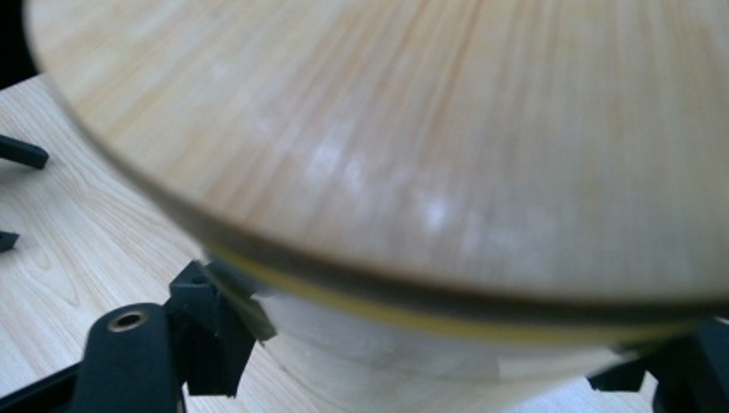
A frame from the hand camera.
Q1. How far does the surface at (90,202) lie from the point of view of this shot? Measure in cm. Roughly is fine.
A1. The camera is 35 centimetres from the surface at (90,202).

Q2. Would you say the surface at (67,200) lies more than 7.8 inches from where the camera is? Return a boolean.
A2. True

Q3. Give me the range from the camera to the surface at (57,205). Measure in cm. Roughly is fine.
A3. Depth: 34 centimetres.

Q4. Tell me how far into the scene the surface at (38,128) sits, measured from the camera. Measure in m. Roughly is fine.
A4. Around 0.40 metres.

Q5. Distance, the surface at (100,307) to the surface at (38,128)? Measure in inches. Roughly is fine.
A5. roughly 10 inches

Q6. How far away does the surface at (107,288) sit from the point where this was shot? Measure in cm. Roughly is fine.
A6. Somewhere near 30 centimetres.

